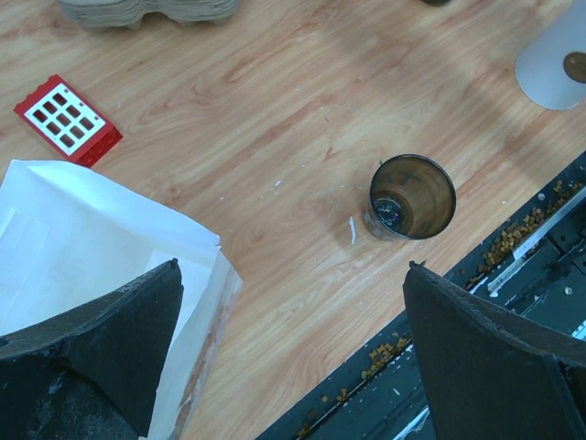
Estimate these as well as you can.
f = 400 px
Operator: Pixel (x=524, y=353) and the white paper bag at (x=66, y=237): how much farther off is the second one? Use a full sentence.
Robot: Subtracting the depth of pixel (x=524, y=353) from that of the white paper bag at (x=66, y=237) gives 5.4 inches.
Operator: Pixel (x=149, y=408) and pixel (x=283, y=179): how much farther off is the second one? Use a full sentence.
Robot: Subtracting the depth of pixel (x=149, y=408) from that of pixel (x=283, y=179) gives 14.6 inches.
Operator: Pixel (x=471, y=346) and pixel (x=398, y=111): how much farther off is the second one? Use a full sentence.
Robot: Subtracting the depth of pixel (x=471, y=346) from that of pixel (x=398, y=111) gives 16.8 inches.
